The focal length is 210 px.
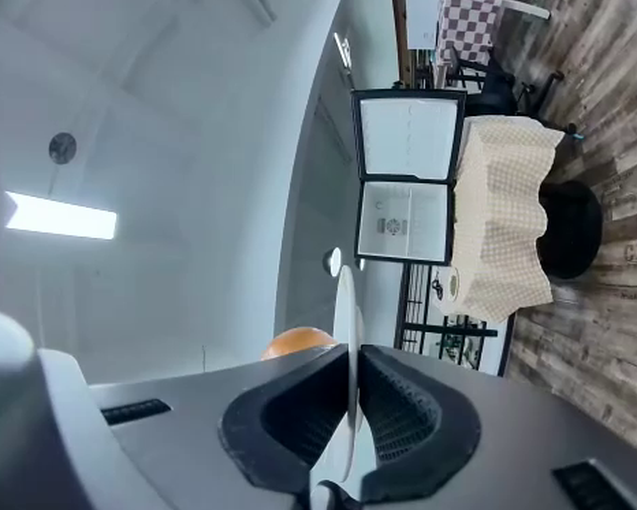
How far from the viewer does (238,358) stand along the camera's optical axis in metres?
2.261

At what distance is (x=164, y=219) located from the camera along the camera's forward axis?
239.0 cm

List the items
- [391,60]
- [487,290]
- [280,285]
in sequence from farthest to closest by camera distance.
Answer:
[391,60], [280,285], [487,290]

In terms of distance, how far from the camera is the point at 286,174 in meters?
2.172

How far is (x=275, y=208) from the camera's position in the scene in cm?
218.9

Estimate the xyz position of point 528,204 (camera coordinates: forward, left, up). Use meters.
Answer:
(0.427, -0.637, 0.156)

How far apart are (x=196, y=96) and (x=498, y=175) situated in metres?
3.512

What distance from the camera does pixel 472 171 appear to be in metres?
0.624

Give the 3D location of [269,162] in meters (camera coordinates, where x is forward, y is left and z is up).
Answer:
(2.256, 0.577, 1.052)

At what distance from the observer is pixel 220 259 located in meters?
2.380

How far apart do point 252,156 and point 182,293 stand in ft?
6.293

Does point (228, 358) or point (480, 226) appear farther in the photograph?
point (228, 358)

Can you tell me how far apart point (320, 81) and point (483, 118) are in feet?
8.385

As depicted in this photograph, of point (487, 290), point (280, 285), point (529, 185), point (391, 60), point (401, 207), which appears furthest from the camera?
point (391, 60)

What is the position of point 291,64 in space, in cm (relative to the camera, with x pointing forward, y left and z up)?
(232.2, 48.7, 266.5)

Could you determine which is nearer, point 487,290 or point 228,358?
point 487,290

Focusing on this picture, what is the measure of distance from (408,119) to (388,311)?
338.0cm

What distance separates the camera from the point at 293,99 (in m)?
2.240

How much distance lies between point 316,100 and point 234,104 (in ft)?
3.938

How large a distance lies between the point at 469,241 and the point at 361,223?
1.719 ft

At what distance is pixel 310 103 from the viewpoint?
2.239 m

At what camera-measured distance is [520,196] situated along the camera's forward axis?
448mm
